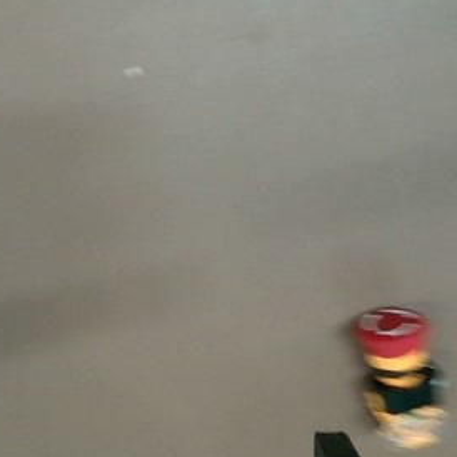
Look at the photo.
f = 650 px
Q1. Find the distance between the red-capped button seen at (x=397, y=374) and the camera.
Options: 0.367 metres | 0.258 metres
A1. 0.367 metres

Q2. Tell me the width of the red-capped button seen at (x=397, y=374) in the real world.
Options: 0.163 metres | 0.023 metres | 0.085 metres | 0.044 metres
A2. 0.044 metres

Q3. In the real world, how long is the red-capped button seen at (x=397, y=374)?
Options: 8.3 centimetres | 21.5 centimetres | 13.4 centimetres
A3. 8.3 centimetres

